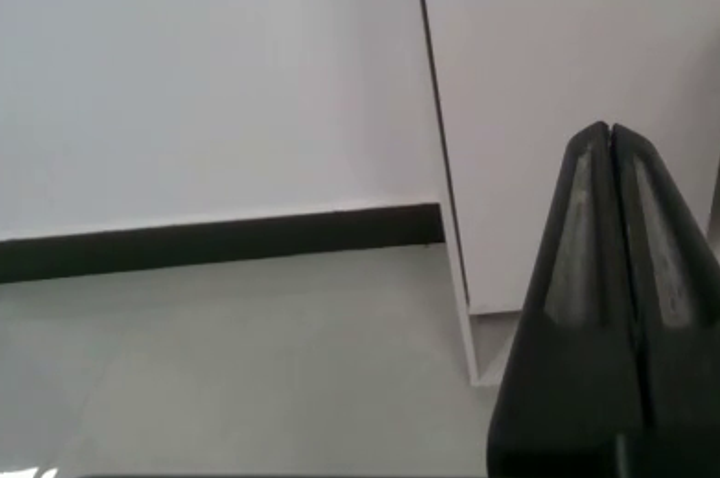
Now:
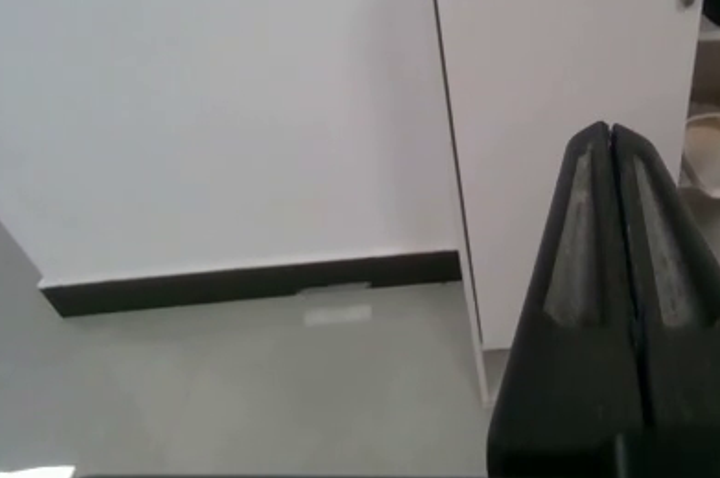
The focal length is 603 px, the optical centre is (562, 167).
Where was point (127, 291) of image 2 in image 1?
[31, 254]
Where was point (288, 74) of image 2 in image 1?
out of view
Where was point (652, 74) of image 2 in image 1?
out of view
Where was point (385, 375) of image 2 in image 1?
[350, 354]
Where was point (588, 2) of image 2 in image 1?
out of view
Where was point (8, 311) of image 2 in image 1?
out of view
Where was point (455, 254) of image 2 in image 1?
[436, 208]
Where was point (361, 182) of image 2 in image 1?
[320, 113]
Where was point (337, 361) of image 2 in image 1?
[291, 337]
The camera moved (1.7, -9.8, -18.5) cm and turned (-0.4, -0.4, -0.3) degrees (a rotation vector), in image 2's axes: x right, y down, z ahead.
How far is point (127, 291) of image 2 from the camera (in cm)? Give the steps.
In image 1: (31, 254)
Lens distortion: too large to triangulate
Estimated depth ≈ 97.2 cm
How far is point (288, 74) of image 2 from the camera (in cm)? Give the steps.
In image 1: out of view, so can't triangulate
Estimated depth ≈ 80.2 cm
